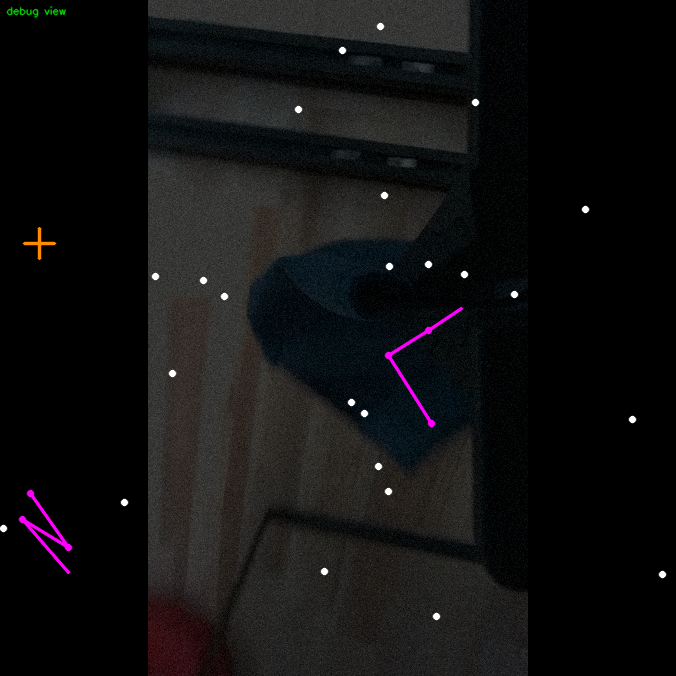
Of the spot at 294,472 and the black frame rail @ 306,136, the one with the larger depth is the spot at 294,472.
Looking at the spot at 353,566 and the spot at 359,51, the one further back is the spot at 353,566.
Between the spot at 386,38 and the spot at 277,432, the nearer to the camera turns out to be the spot at 386,38.
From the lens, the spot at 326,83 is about twenty-two centimetres away.
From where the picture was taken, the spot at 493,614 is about twenty-eight centimetres away.
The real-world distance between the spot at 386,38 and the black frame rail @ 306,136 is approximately seven centimetres.
